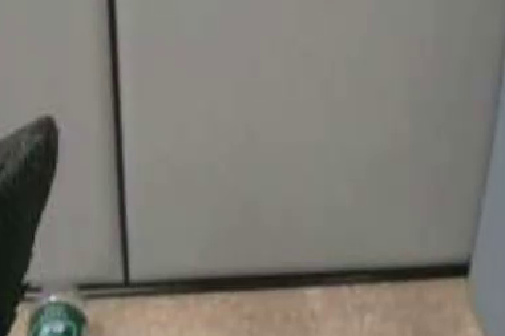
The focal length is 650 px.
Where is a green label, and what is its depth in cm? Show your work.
Pixel: (57, 326)
Endpoints: (29, 330), (86, 332)
Size in the image = √((86 − 29)² + (332 − 330)²) = 57 px
Actual size ≈ 5.2 cm
Distance = focal length × actual size ÷ size in the image = 650 × 5.2 ÷ 57 = 59.3 cm
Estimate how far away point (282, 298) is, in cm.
74.1
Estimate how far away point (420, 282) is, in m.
0.77
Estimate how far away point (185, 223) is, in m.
0.71
